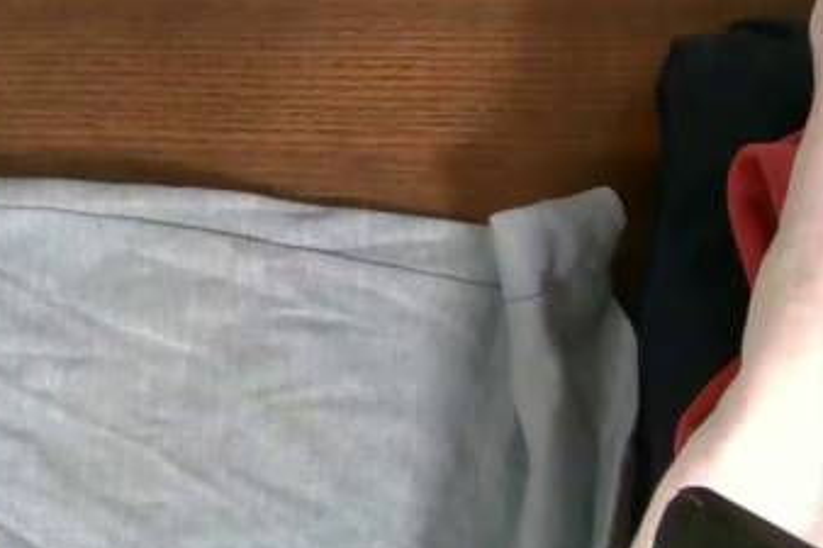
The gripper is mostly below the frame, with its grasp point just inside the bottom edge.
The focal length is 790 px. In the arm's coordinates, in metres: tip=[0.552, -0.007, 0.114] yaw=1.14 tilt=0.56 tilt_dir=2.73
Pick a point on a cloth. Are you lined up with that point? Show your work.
Cloth: pixel (266, 405)
Spot straight below the gripper: (318, 424)
Error right in the image ≈ -0.014 m
Error up in the image ≈ 0.004 m
Image right, in the arm's axes = (cos(yaw), sin(yaw)) = (cos(1.14), sin(1.14)) = (0.418, 0.909)
Image up, in the arm's axes = (-sin(yaw), cos(yaw)) = (-0.909, 0.418)
Move = error right * image right + error up * image up = -0.014 * (0.418, 0.909) + 0.004 * (-0.909, 0.418) = (-0.009, -0.011) m
New position = tip + move = (0.552, -0.007) + (-0.009, -0.011) = (0.543, -0.018) m
Length of the move = sqrt((-0.009)^2 + (-0.011)^2) = 0.014 m
Lined up (within 0.02 m)? 0.014 < 0.02, so yes
